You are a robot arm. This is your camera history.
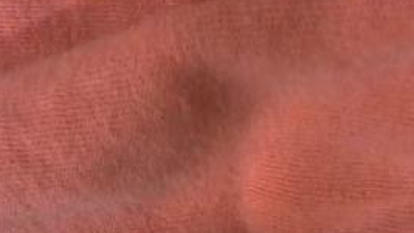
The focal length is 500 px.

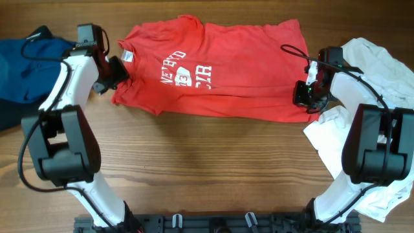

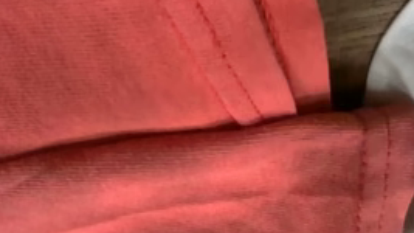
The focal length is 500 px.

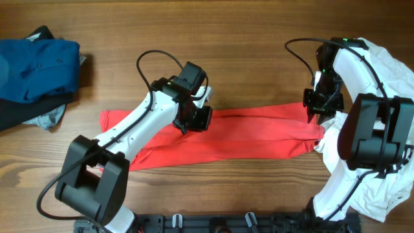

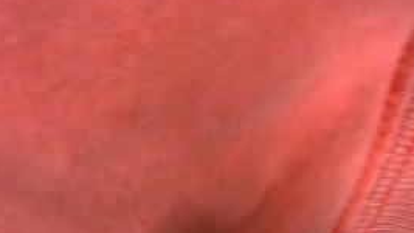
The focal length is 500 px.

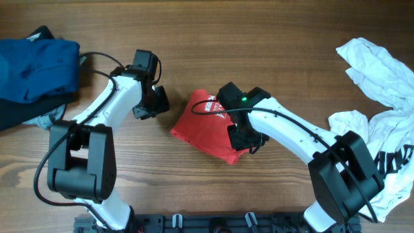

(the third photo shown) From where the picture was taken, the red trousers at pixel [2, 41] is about 10.6 cm away.
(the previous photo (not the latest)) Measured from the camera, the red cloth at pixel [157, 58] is 10.9 cm away.
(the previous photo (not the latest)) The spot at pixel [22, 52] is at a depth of 10.9 cm.
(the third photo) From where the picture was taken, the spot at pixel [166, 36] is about 10.5 cm away.
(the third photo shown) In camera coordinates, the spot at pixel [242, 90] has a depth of 11.0 cm.
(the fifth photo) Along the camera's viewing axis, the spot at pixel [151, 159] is 12.0 cm out.
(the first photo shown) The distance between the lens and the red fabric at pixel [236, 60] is 8.8 cm.
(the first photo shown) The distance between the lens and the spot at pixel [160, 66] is 9.1 cm.
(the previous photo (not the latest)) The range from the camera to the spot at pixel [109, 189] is 12.3 cm.
